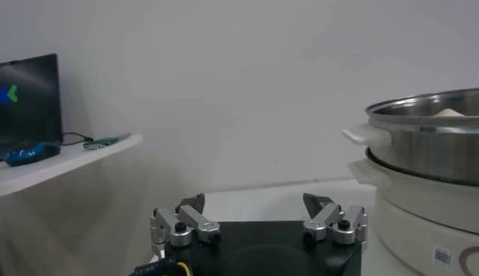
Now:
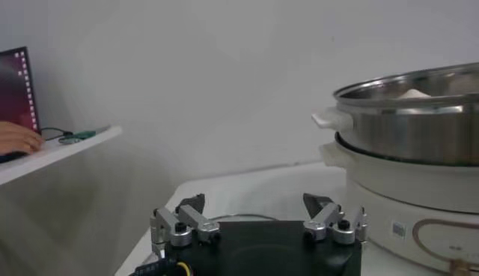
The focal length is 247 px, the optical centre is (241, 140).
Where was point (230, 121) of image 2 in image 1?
[249, 134]
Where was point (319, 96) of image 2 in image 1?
[342, 112]
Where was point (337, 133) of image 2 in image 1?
[369, 149]
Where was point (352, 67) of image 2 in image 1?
[376, 85]
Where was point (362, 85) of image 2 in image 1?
[396, 103]
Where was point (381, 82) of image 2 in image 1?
[415, 100]
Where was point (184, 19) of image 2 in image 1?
[210, 32]
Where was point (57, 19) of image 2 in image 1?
[87, 29]
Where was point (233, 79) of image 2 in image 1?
[255, 92]
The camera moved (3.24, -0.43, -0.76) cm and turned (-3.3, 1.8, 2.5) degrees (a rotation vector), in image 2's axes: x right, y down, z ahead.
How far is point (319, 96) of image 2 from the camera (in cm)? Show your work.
In image 1: (342, 112)
Lens distortion: small
Corrected for the turn = (342, 112) rotated by (3.3, -1.8, -2.5) degrees = (332, 94)
Disparity in x = 332 − 319 = 13 px
Pixels from centre = 332 − 241 = 91 px
Depth = (focal length × move right − pixels from centre × move ahead) / disparity = (247 × 3.24 − 91 × (-0.76)) / 13 = (800.28 − (-69.16)) / 13 = 869.44 / 13 = 66.9 cm
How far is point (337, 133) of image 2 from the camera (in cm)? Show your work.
In image 1: (369, 149)
Lens distortion: small
Corrected for the turn = (369, 149) rotated by (3.3, -1.8, -2.5) degrees = (359, 129)
Disparity in x = 359 − 337 = 22 px
Pixels from centre = 359 − 241 = 118 px
Depth = (focal length × move right − pixels from centre × move ahead) / disparity = (247 × 3.24 − 118 × (-0.76)) / 22 = (800.28 − (-89.68)) / 22 = 889.96 / 22 = 40.5 cm
